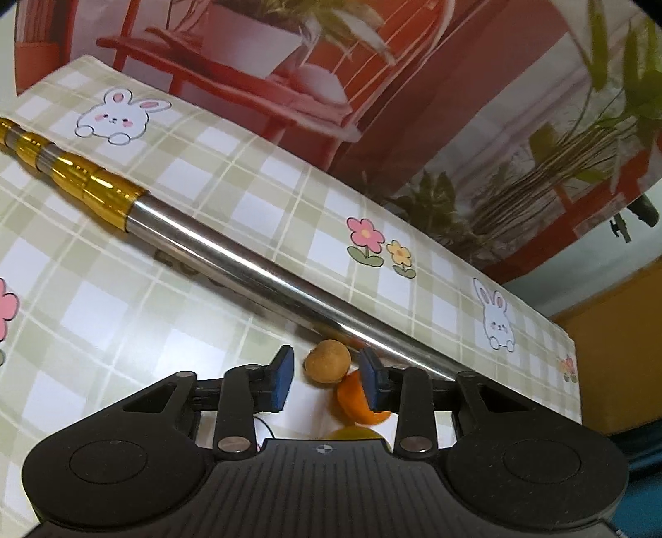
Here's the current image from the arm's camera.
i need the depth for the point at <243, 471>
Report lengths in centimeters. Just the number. 4.9
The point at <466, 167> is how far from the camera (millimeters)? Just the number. 447
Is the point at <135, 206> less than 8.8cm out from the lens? No
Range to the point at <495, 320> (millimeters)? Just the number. 333
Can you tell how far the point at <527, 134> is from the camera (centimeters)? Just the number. 36.5
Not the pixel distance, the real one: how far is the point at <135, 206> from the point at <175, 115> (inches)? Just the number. 5.5
